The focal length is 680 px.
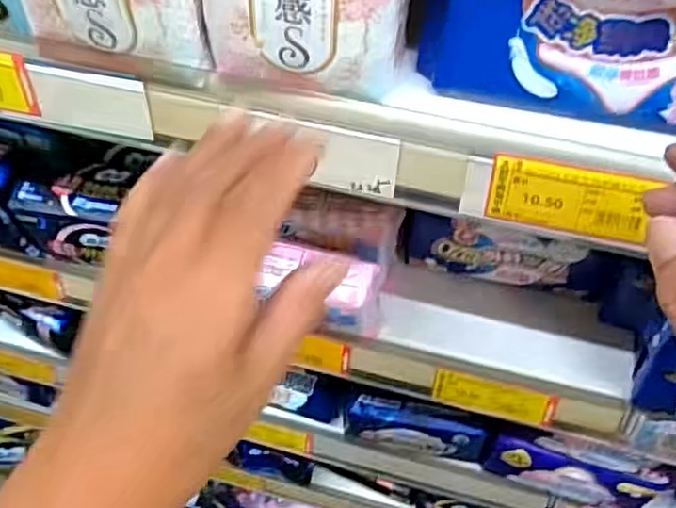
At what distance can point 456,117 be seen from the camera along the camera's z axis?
1.154 feet

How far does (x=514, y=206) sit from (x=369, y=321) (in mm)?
224

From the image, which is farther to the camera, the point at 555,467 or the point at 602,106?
the point at 555,467

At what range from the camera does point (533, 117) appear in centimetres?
33.7

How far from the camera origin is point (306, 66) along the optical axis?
0.342 m

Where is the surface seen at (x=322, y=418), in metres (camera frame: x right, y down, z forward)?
(-0.016, 0.181, 0.746)

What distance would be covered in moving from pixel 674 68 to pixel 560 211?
0.085 meters

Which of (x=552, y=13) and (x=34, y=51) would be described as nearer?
(x=552, y=13)

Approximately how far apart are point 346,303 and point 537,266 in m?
0.163

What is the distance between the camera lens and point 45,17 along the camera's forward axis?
0.356m

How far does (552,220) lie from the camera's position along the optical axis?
355mm

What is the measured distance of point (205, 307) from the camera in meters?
0.247

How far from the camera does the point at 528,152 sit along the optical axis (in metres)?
0.340

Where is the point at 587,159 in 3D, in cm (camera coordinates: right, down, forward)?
(12.1, -4.6, 32.5)

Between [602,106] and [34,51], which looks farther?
[34,51]

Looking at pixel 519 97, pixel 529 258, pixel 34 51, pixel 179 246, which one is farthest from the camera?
pixel 529 258

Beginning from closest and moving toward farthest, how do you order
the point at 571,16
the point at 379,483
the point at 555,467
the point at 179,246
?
the point at 179,246
the point at 571,16
the point at 555,467
the point at 379,483

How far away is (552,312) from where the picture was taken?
1.837 ft

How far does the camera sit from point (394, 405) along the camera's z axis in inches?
26.75

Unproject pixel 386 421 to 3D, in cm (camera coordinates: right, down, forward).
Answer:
(5.0, 16.9, 68.5)

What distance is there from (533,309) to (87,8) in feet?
1.321

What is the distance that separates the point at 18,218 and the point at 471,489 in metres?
0.545

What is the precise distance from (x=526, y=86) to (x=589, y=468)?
44.3 cm
